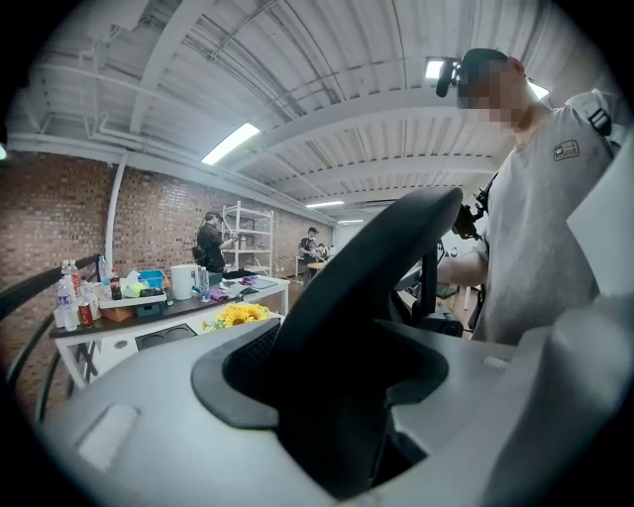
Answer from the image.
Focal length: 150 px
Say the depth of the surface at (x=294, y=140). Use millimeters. 1889
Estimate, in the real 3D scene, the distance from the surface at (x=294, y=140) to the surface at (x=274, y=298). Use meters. 3.003
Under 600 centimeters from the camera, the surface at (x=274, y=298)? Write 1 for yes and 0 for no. 1
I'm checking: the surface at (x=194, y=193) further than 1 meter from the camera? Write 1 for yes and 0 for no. 1
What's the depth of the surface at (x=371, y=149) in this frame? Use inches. 95.3
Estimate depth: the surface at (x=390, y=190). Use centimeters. 415.6
